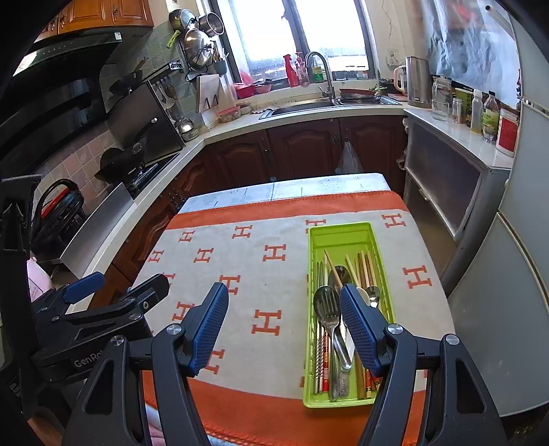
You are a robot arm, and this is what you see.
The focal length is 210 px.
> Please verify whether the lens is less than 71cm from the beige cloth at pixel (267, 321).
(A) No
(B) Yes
B
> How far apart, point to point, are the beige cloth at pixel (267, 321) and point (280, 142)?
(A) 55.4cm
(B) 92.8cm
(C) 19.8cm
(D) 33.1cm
B
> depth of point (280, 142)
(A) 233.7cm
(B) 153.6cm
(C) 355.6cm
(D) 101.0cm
D
